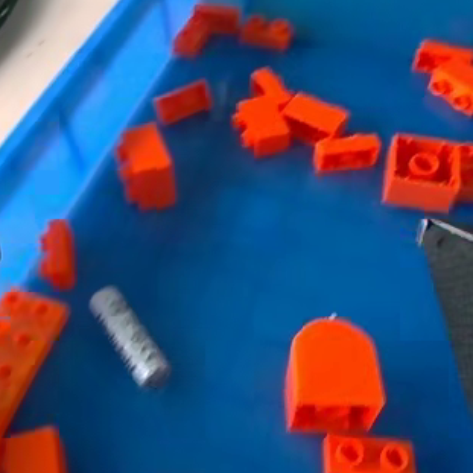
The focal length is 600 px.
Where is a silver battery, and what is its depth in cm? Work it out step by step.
Position in the image: (142, 355)
Edges: (100, 289), (159, 383)
Size in the image = sqrt((159 - 100)^2 + (383 - 289)^2) = 111 px
Real size ≈ 4.6 cm
Distance = focal length * real size / size in the image = 600 * 4.6 / 111 = 24.9 cm
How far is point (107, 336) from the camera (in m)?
0.252
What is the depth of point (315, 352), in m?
0.210
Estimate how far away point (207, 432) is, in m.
0.225
